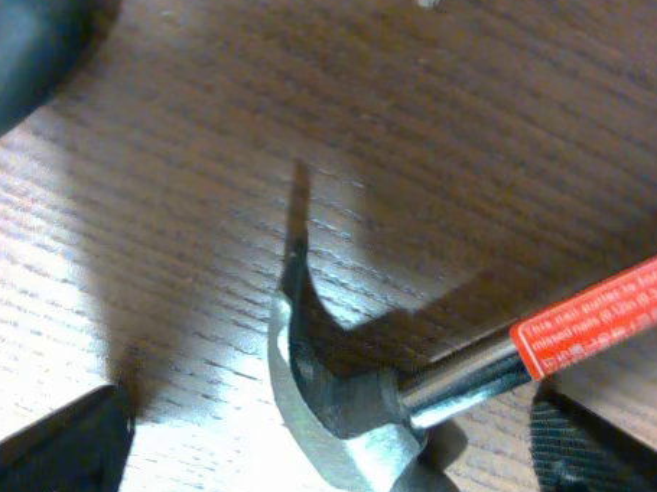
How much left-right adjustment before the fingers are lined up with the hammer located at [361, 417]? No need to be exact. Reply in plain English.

6 mm right, roughly.

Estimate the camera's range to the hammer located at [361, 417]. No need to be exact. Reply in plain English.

The camera is 80 mm from the hammer located at [361, 417].

